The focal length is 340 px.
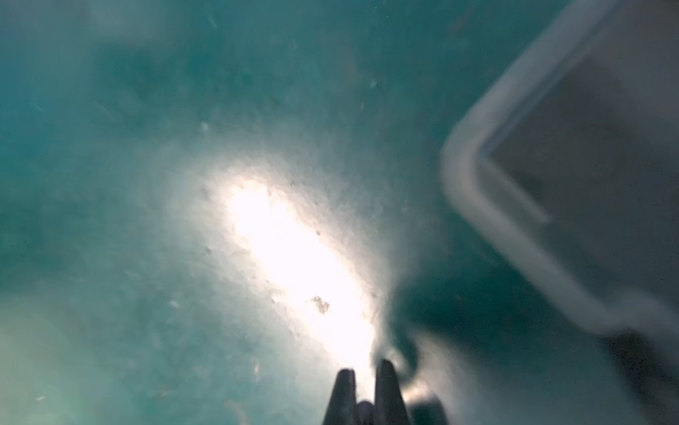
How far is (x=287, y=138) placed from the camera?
11.6 cm

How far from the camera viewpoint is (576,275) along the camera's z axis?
94 millimetres

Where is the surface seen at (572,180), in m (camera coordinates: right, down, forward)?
(0.063, -0.008, 0.091)

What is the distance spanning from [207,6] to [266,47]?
0.027 m

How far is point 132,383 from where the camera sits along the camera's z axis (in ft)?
0.509

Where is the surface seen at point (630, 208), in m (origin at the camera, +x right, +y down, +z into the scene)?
(0.076, -0.001, 0.087)

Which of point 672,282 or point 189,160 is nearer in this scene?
point 672,282

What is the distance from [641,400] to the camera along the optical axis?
9.2 cm

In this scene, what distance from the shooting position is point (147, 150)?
0.136 metres

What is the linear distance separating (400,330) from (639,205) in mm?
74

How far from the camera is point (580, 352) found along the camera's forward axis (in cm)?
9.6

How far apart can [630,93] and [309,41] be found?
9.1 centimetres

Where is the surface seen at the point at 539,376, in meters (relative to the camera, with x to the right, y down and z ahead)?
(0.059, 0.045, 0.100)

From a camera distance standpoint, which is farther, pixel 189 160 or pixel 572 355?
pixel 189 160

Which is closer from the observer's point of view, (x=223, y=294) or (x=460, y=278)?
(x=460, y=278)

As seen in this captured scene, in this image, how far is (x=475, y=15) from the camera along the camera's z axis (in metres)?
0.094

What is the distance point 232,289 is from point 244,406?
4.5 centimetres

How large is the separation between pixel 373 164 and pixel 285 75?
41 mm

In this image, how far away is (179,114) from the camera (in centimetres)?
12.9

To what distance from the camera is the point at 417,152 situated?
0.103m

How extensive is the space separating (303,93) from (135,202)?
0.277ft
